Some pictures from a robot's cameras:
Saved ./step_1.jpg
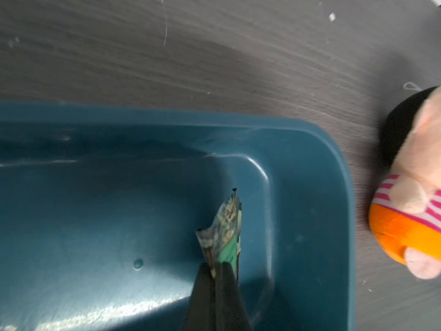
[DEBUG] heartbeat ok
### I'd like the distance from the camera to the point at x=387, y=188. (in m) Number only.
0.229

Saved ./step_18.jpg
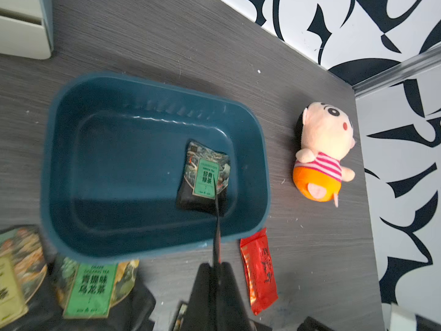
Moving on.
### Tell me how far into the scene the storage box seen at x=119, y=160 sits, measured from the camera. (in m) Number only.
0.240

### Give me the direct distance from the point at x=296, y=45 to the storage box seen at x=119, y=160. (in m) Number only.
0.518

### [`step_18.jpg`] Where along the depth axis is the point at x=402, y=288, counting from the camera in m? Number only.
0.560

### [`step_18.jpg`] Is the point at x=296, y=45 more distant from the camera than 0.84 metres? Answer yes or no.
No.

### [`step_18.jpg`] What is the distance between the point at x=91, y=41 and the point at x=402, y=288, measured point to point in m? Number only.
0.827

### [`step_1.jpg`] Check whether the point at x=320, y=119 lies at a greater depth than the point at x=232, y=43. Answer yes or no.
Yes.

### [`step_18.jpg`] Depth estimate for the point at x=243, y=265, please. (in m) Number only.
0.322

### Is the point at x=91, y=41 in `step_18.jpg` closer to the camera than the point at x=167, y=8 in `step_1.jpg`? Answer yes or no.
No.

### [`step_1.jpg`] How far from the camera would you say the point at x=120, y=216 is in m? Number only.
0.122

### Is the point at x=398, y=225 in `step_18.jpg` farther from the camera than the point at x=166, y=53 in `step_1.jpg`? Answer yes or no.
Yes.

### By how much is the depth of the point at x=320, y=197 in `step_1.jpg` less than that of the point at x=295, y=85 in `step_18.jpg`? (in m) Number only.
0.355

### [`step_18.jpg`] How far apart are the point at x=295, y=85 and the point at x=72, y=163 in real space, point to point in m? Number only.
0.474

